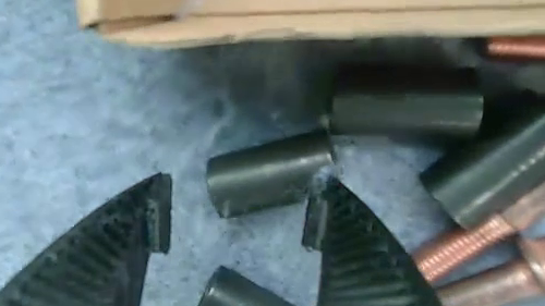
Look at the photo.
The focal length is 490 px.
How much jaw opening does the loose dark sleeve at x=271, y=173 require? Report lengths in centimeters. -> Something like 1.7 centimeters.
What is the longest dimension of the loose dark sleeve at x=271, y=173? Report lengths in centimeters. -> 3.4 centimeters end to end.
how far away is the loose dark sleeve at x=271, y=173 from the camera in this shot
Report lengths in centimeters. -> Depth: 12.9 centimeters.
